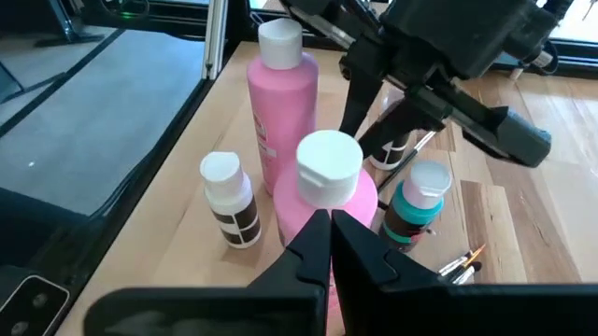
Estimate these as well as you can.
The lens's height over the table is 25.6 cm.
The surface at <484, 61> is 18.8 cm above the table.
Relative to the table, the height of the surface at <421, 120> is 13.4 cm.
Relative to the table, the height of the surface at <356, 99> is 13.5 cm.
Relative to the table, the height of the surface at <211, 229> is 0.0 cm.
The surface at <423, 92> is 14.4 cm above the table.
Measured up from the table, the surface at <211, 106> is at 0.0 cm.
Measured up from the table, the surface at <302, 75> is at 13.7 cm.
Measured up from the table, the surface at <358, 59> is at 15.7 cm.
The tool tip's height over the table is 15.9 cm.
